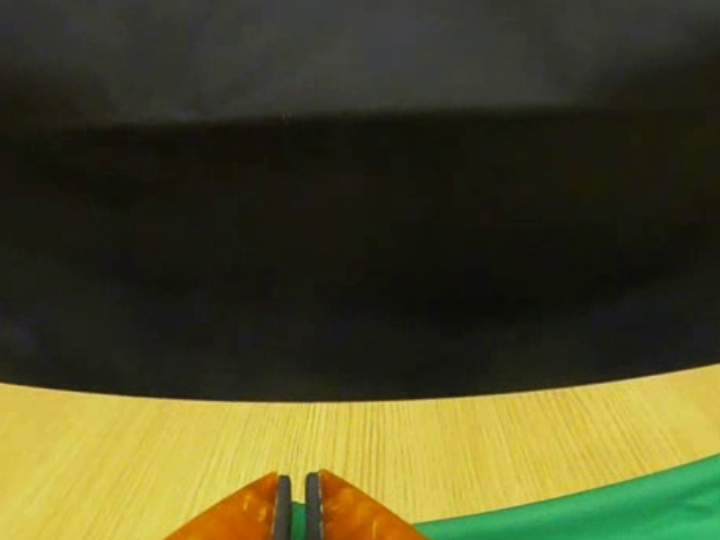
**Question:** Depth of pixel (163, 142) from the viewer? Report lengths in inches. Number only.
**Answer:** 9.4

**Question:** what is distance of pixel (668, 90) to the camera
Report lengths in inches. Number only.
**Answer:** 8.4

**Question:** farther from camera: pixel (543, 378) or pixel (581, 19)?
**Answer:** pixel (543, 378)

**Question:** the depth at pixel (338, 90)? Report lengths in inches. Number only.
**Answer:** 8.9

